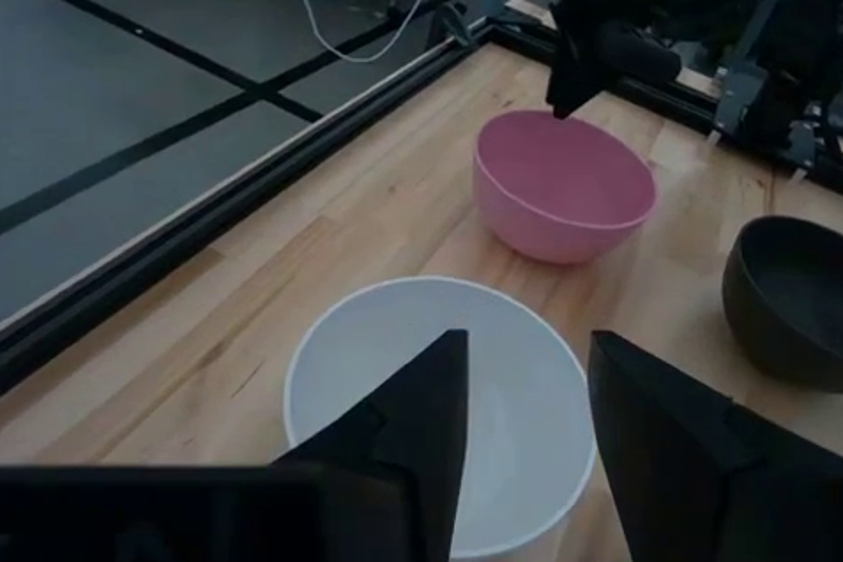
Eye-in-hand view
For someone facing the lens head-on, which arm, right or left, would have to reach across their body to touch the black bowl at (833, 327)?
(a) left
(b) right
b
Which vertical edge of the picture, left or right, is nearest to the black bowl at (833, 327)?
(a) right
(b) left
a
